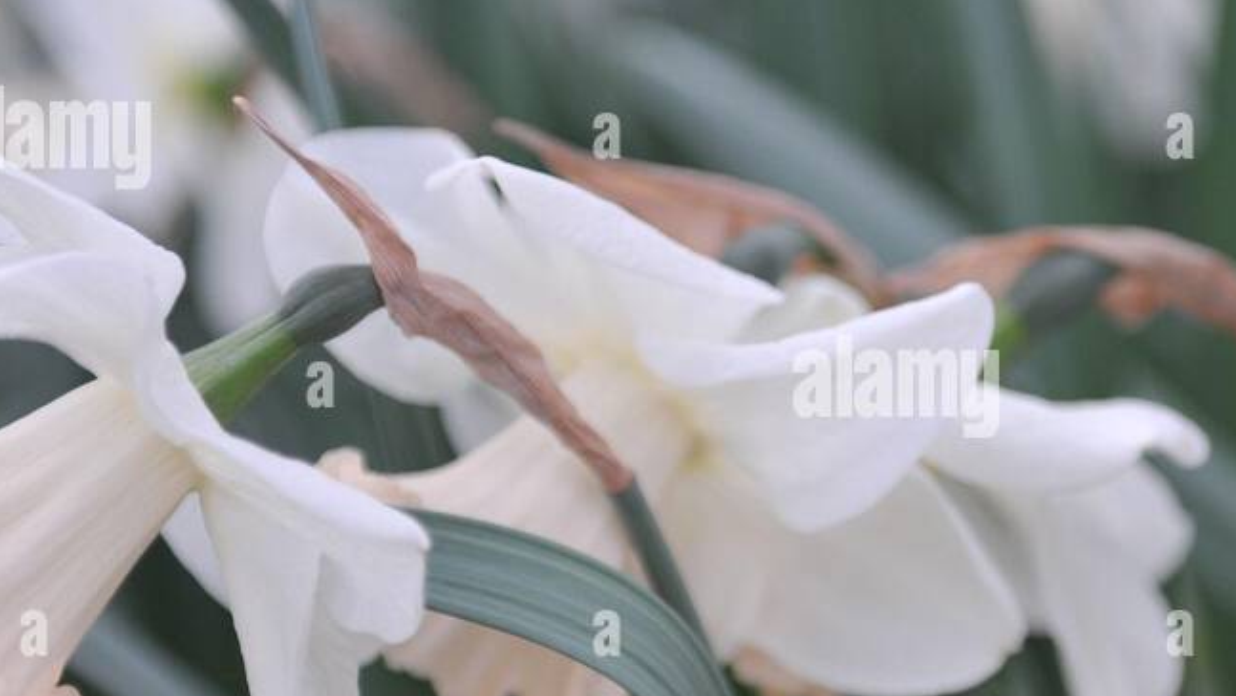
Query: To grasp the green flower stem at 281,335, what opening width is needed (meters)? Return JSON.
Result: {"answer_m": 0.006}
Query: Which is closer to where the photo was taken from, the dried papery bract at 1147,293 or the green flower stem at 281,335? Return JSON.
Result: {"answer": "green flower stem"}
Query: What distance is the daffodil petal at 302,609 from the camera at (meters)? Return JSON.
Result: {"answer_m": 0.328}
